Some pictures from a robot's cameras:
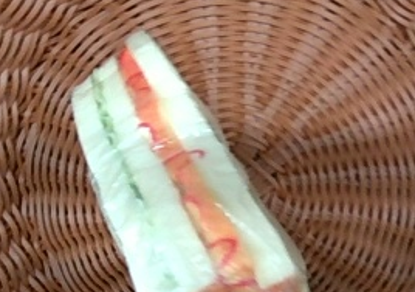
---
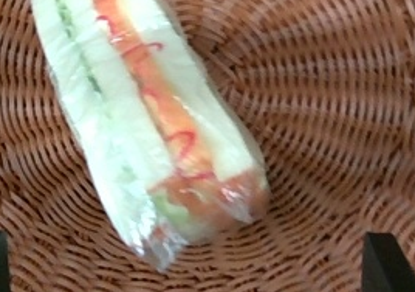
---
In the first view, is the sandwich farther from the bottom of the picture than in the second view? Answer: no
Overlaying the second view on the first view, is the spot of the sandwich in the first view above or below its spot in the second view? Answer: below
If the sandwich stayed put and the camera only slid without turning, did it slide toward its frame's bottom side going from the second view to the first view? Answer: no
